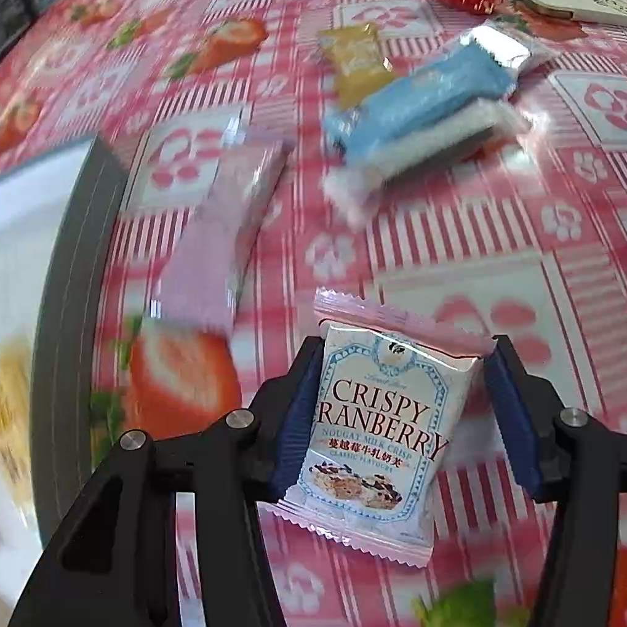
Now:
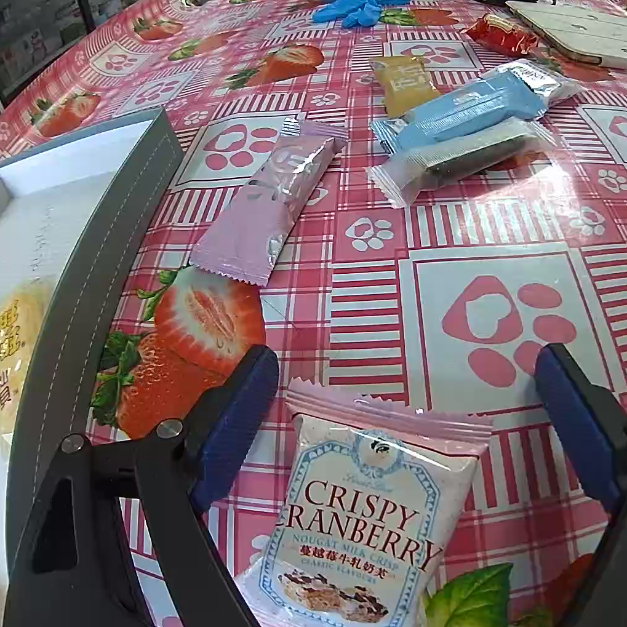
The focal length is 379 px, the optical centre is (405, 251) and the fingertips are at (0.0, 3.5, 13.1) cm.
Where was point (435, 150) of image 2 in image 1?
[394, 152]
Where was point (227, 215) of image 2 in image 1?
[180, 254]
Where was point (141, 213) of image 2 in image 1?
[95, 253]
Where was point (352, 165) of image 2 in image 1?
[306, 171]
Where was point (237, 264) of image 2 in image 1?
[198, 310]
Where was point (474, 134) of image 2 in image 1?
[435, 126]
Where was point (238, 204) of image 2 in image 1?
[189, 240]
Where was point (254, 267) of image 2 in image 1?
[216, 313]
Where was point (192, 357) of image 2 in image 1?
[174, 409]
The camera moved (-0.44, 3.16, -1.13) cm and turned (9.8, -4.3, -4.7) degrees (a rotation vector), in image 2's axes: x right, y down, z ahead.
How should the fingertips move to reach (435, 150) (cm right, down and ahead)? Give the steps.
Match in image 1: (394, 152)
Lens distortion: small
Corrected for the turn = (394, 152) rotated by (-9.8, 4.3, 4.7) degrees = (428, 219)
Shift in y = 219 - 150 = 69 px
Pixels from centre = 219 - 251 = -32 px
Depth = (focal length * move down - pixels from centre * move ahead) / shift = (379 * 3.16 - (-32) * (-1.13)) / 69 = (1197.64 - 36.16) / 69 = 1161.48 / 69 = 16.8 cm
Right of the camera = (x - centre x) * depth / focal length = (435 - 405) * 16.8 / 379 = 1.3 cm
Down from the camera = (y - centre y) * depth / focal length = (150 - 251) * 16.8 / 379 = -4.5 cm
From the fingertips = (right, down, depth) - fingertips = (1.3, -4.5, 16.8) - (0.0, 3.5, 13.1) = (1.3, -8.0, 3.7) cm
Between the fingers? no
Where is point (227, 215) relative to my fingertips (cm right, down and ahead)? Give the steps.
Match in image 1: (180, 254)
Lens distortion: large, but it mostly cancels out here
Corrected for the turn = (180, 254) rotated by (-9.8, 4.3, 4.7) degrees = (212, 301)
Shift in y = 301 - 215 = 86 px
Pixels from centre = 301 - 251 = 50 px
Depth = (focal length * move down - pixels from centre * move ahead) / shift = (379 * 3.16 - 50 * (-1.13)) / 86 = (1197.64 - (-56.5)) / 86 = 1254.14 / 86 = 14.6 cm
Right of the camera ≈ -7.4 cm
Down from the camera ≈ -1.5 cm
From the fingertips = (right, down, depth) - fingertips = (-7.4, -1.5, 14.6) - (0.0, 3.5, 13.1) = (-7.4, -5.0, 1.5) cm
Between the fingers? no
